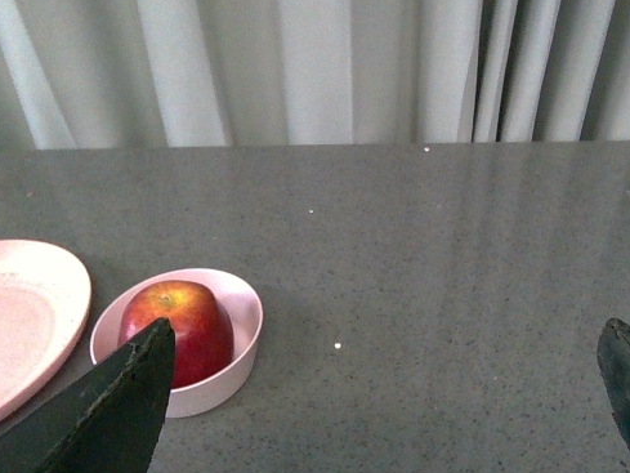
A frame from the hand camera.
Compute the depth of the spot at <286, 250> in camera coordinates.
Approximately 514 mm.
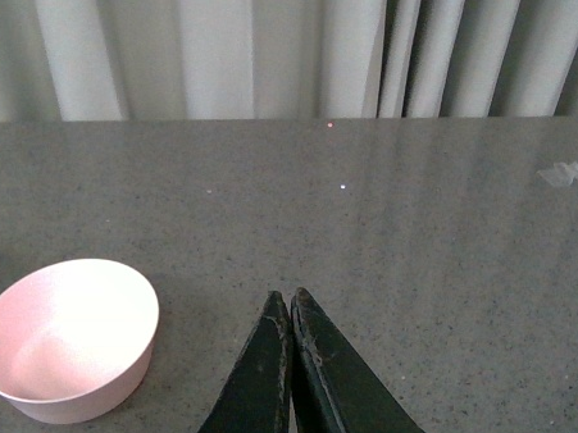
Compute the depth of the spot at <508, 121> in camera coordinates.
Approximately 717 mm.
